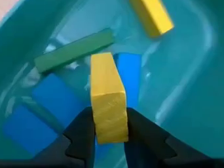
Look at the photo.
Judging from the image, the green block seen at [73, 50] is about 8 centimeters long.
Measured from the camera, the closer of the yellow block seen at [108, 101] and the green block seen at [73, 50] is the yellow block.
The straight-line distance between the green block seen at [73, 50] and the yellow block seen at [108, 101] is 12 centimeters.
